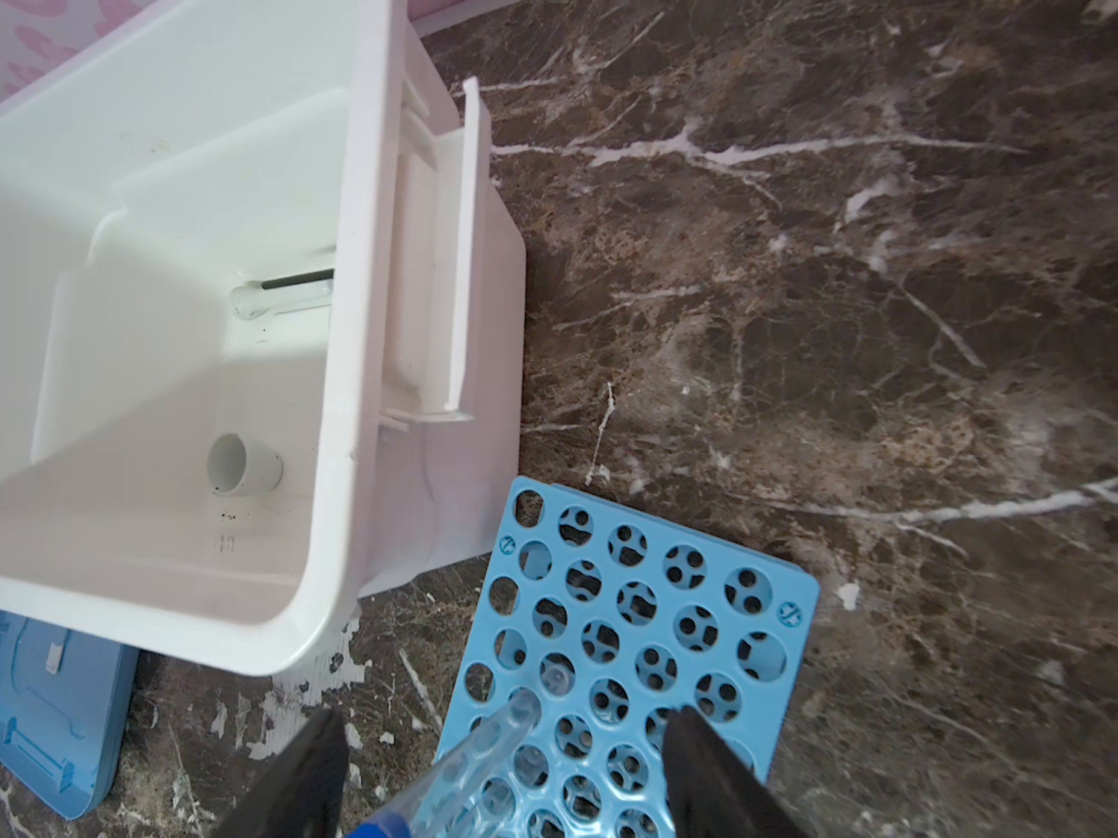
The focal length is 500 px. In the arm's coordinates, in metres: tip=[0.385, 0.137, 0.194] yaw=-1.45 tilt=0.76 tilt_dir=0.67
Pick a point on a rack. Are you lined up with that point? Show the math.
Rack: pixel (641, 621)
Where the gripper would land if it went straight down: (631, 629)
Offset right in the picture ~ 0.003 m
Offset up in the picture ~ 0.003 m
Picture right, in the arm's axes = (cos(yaw), sin(yaw)) = (cos(-1.45), sin(-1.45)) = (0.121, -0.993)
Picture up, in the arm's axes = (-sin(yaw), cos(yaw)) = (0.993, 0.121)
Move = offset right * picture right + offset up * picture up = 0.003 * (0.121, -0.993) + 0.003 * (0.993, 0.121) = (0.003, -0.003) m
New position = tip + move = (0.385, 0.137) + (0.003, -0.003) = (0.388, 0.134) m
Distance to move = sqrt(0.003**2 + (-0.003)**2) = 0.004 m
Lined up (within 0.02 m)? 0.004 < 0.02, so yes
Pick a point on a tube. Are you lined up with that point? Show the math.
Tube: pixel (462, 775)
Where the gripper would land if it went straight down: (631, 629)
Offset right in the picture ~ -0.045 m
Offset up in the picture ~ -0.037 m
Picture right, in the arm's axes = (cos(yaw), sin(yaw)) = (cos(-1.45), sin(-1.45)) = (0.121, -0.993)
Picture up, in the arm's axes = (-sin(yaw), cos(yaw)) = (0.993, 0.121)
Move = offset right * picture right + offset up * picture up = -0.045 * (0.121, -0.993) + (-0.037) * (0.993, 0.121) = (-0.042, 0.040) m
New position = tip + move = (0.385, 0.137) + (-0.042, 0.040) = (0.343, 0.177) m
Distance to move = sqrt((-0.042)**2 + 0.040**2) = 0.058 m
Lined up (within 0.02 m)? 0.058 >= 0.02, so no
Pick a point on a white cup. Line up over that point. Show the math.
White cup: pixel (242, 464)
Where the gripper would land if it went straight down: (631, 629)
Offset right in the picture ~ -0.266 m
Offset up in the picture ~ 0.083 m
Picture right, in the arm's axes = (cos(yaw), sin(yaw)) = (cos(-1.45), sin(-1.45)) = (0.121, -0.993)
Picture up, in the arm's axes = (-sin(yaw), cos(yaw)) = (0.993, 0.121)
Move = offset right * picture right + offset up * picture up = -0.266 * (0.121, -0.993) + 0.083 * (0.993, 0.121) = (0.050, 0.274) m
New position = tip + move = (0.385, 0.137) + (0.050, 0.274) = (0.435, 0.411) m
Distance to move = sqrt(0.050**2 + 0.274**2) = 0.279 m
Lined up before the move (within 0.02 m)? 0.279 >= 0.02, so no
